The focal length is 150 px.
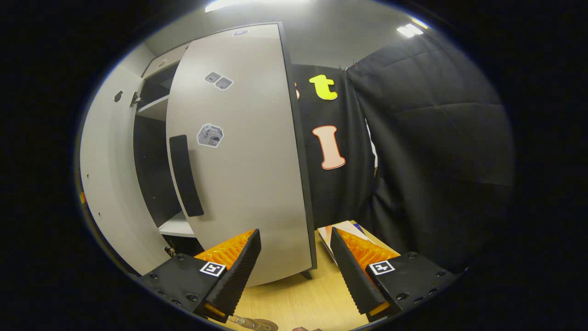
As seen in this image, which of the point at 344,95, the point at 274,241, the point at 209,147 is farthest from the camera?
the point at 344,95

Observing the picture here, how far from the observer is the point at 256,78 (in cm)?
25.5

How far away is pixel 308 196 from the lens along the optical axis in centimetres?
33.4

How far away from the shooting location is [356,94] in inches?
36.13

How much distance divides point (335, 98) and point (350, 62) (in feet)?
1.69

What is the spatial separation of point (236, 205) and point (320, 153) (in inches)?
28.12

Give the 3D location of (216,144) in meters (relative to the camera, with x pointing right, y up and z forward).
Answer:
(-0.150, 0.053, 0.246)

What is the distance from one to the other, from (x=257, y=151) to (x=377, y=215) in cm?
98.3

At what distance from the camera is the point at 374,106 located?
30.60 inches

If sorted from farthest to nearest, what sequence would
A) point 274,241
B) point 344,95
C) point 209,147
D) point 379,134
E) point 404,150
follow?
point 344,95, point 379,134, point 404,150, point 274,241, point 209,147

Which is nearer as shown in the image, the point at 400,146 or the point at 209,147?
the point at 209,147

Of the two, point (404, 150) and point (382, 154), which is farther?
point (382, 154)

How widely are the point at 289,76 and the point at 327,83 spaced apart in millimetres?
867

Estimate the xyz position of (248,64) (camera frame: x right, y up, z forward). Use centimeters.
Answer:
(-10.8, 27.3, 24.0)

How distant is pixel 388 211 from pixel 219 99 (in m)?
1.07

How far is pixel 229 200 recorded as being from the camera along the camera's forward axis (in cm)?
26.8

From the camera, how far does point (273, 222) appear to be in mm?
310

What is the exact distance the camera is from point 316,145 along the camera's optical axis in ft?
2.94

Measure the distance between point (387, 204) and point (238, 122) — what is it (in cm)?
97.8

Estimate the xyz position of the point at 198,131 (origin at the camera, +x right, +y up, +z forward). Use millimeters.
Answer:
(-185, 81, 228)

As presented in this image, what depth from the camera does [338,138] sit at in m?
0.93

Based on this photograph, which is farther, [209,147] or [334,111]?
[334,111]

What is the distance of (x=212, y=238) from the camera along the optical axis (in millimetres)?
253
